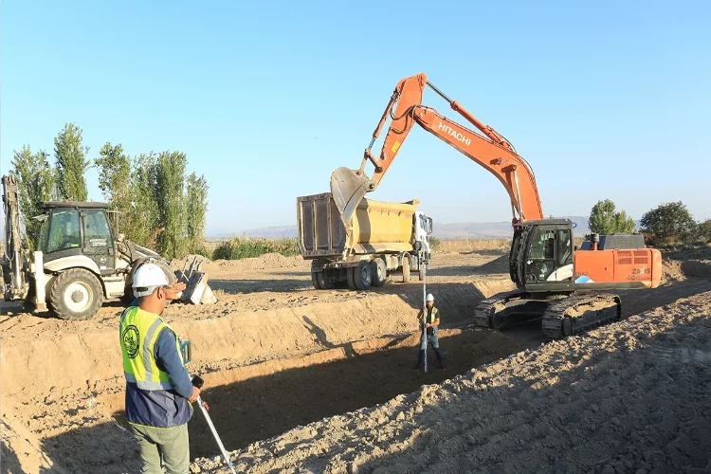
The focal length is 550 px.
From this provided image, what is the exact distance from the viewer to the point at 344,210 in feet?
47.1

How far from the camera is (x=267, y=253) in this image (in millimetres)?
33344

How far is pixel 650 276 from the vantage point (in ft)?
40.0

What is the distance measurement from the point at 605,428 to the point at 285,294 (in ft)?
34.6

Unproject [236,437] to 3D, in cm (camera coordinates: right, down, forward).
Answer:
(-167, 282, 769)

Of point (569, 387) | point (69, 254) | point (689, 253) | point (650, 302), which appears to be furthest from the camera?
point (689, 253)

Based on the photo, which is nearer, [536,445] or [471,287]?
[536,445]

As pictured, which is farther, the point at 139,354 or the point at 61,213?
the point at 61,213

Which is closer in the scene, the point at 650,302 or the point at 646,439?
the point at 646,439

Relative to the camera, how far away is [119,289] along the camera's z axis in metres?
11.8

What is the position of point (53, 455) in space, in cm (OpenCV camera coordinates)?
(-341, 246, 616)

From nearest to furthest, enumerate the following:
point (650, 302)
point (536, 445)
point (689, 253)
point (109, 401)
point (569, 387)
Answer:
point (536, 445), point (569, 387), point (109, 401), point (650, 302), point (689, 253)

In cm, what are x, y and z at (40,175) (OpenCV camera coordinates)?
(-1175, -228, 2036)

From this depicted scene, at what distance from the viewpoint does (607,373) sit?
7.20 metres

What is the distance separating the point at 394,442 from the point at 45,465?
3.56 meters

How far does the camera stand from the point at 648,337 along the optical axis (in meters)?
9.01

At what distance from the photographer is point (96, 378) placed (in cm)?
905

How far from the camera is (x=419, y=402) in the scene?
6.20m

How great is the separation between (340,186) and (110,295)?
6.09 meters

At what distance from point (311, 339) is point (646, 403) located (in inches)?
287

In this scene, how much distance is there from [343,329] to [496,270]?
14.2 meters

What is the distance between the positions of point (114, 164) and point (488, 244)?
3951cm

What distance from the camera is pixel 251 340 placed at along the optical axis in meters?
11.3
